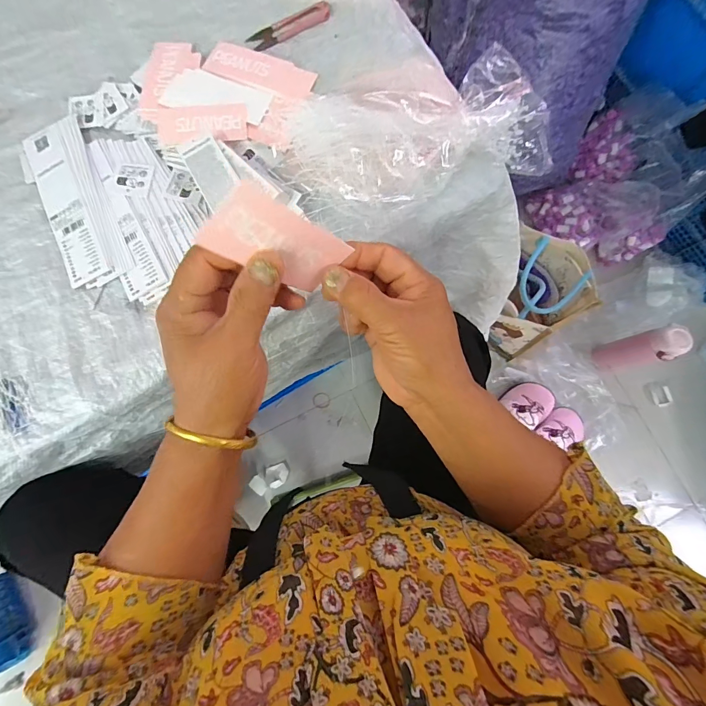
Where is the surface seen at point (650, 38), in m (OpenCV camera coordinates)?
(0.591, -0.626, 0.731)

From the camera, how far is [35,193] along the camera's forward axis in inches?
15.71

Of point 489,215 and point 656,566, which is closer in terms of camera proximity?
point 656,566

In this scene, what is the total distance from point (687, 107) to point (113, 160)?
99.6 cm

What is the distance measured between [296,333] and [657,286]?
92.3 centimetres

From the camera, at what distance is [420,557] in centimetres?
24.4

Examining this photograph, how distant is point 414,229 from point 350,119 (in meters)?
0.124

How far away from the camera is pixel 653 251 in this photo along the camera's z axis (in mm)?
887

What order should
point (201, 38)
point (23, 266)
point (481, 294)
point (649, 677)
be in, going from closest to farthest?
point (649, 677)
point (23, 266)
point (201, 38)
point (481, 294)

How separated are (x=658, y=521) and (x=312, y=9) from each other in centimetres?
117.4

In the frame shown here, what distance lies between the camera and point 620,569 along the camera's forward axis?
24.4 centimetres

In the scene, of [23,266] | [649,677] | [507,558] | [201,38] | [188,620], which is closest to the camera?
[649,677]

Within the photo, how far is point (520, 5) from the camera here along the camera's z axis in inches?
25.90

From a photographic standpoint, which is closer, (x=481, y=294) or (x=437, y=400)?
(x=437, y=400)

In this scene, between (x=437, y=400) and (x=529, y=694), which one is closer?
(x=529, y=694)

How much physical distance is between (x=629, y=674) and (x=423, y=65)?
1.757 ft

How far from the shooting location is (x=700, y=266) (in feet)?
2.873

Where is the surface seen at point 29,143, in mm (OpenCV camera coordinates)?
(-357, -231, 406)

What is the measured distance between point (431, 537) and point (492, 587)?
1.99 inches

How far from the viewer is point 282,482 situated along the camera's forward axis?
82.8 cm

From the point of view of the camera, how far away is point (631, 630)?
0.178 metres

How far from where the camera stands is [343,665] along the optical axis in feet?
0.608

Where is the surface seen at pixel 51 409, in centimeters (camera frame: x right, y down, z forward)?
(-28.9, 5.4, 35.2)
